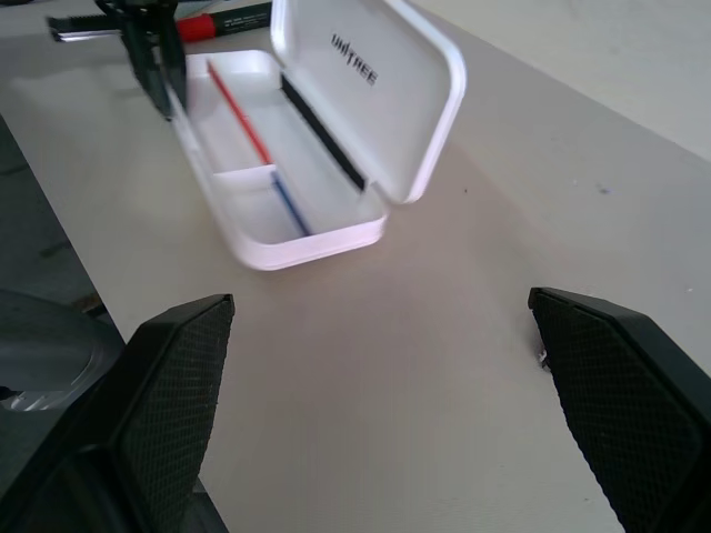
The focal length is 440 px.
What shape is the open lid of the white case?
A rectangle with rounded corners.

Check whether the surface at 228,101 lies at a greater depth than the spot at pixel 207,24. Write 1 for yes and 0 for no.
0

Tell me the distance from the camera to the surface at 330,241. Give it in inches. Digits only.
8.9

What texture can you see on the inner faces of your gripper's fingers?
They have a fine grid-like texture.

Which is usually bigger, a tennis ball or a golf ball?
A tennis ball.

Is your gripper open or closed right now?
My gripper is open, with a wide gap between its fingers.

